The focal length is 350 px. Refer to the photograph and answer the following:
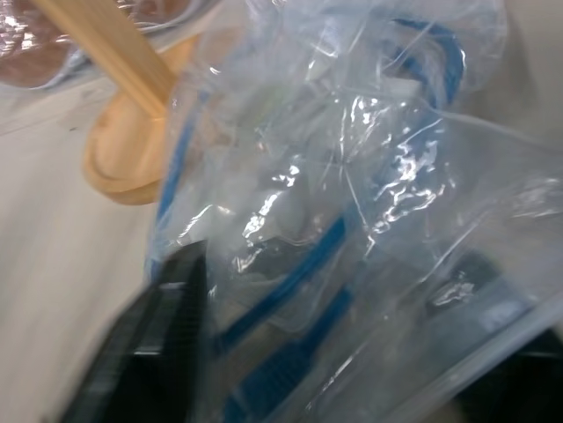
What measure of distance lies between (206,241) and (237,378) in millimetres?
36

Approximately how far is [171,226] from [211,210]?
0.55 inches

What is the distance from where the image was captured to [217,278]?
0.091 m

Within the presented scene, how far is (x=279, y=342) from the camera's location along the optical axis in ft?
0.272

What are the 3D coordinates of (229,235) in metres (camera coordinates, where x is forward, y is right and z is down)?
(0.101, -0.014, 0.007)

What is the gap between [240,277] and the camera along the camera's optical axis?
91 millimetres

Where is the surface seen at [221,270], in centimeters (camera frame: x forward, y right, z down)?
(9.3, -1.5, 1.6)

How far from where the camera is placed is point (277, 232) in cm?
9.7

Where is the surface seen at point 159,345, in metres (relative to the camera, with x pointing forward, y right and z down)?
(0.061, -0.021, 0.024)

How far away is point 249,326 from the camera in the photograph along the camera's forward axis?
0.086m

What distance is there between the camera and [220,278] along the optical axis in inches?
3.59

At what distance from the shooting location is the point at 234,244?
0.098 metres

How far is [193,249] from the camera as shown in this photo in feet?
0.267

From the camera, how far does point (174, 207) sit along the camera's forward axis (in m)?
0.113
